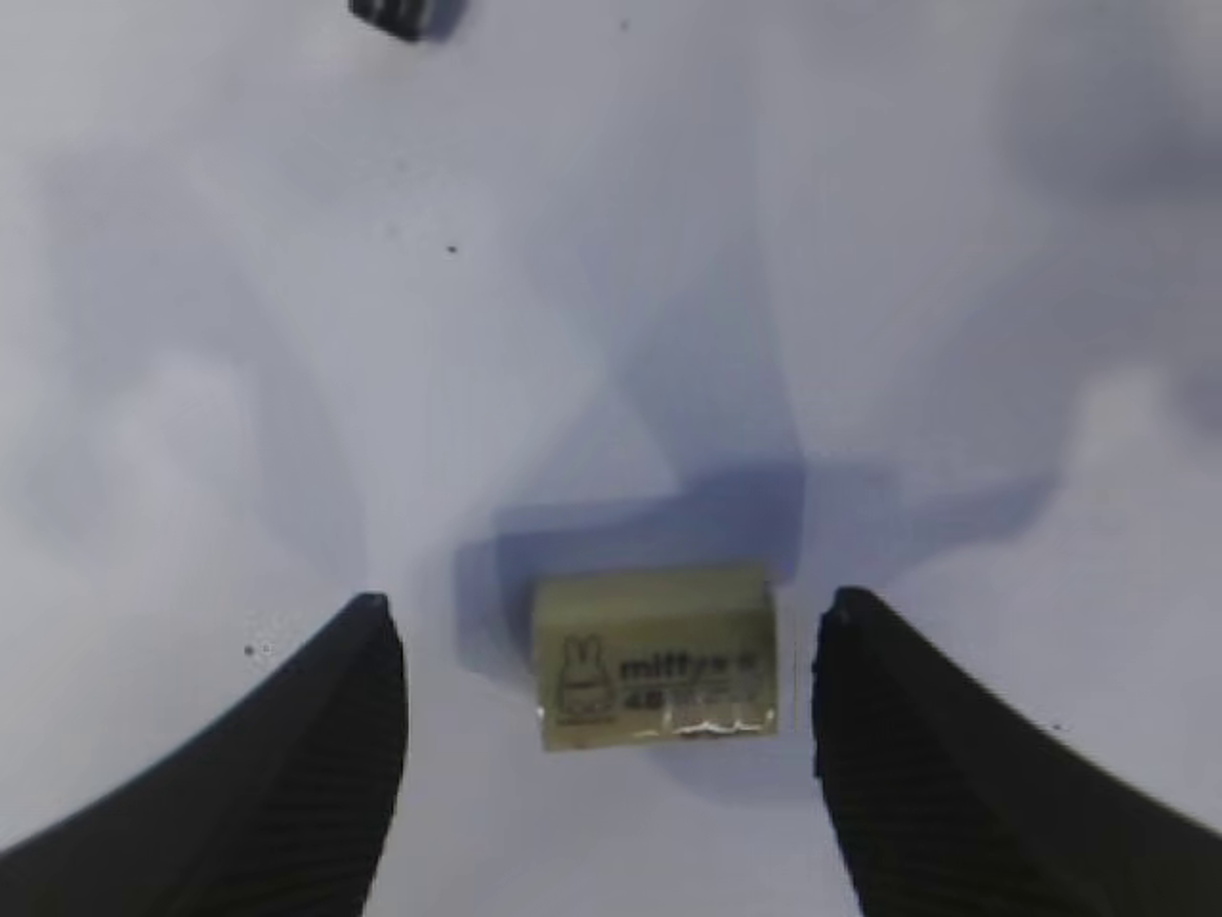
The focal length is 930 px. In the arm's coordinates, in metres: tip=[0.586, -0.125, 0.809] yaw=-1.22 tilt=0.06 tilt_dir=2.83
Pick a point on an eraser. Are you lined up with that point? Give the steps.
Eraser: at (655, 682)
Spot straight below the gripper: (606, 618)
Offset right in the image ≈ 0.007 m
Offset up in the image ≈ -0.009 m
Image right, in the arm's axes = (cos(yaw), sin(yaw)) = (cos(-1.22), sin(-1.22)) = (0.344, -0.939)
Image up, in the arm's axes = (-sin(yaw), cos(yaw)) = (0.939, 0.344)
Move = offset right * image right + offset up * image up = 0.007 * (0.344, -0.939) + (-0.009) * (0.939, 0.344) = (-0.006, -0.010) m
New position = tip + move = (0.586, -0.125) + (-0.006, -0.010) = (0.580, -0.135) m
Distance to move = sqrt((-0.006)^2 + (-0.010)^2) = 0.012 m
Lined up (within 0.02 m)? 0.012 < 0.02, so yes
